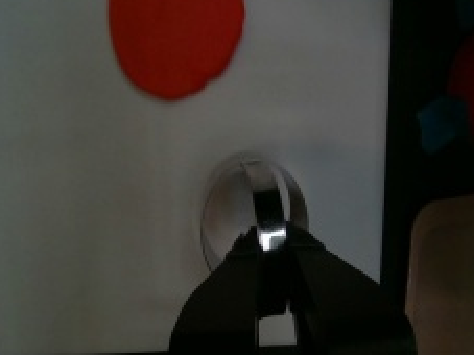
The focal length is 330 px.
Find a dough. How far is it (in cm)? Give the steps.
Location: (176, 15)
Opposite edges: (109, 17), (243, 17)
Size in the image = 243 − 109 = 134 px
True size ≈ 8.3 cm
Depth = focal length × true size / size in the image = 330 × 8.3 / 134 = 20.4 cm
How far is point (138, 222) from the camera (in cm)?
22.1
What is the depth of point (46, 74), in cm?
20.4
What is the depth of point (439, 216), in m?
0.23
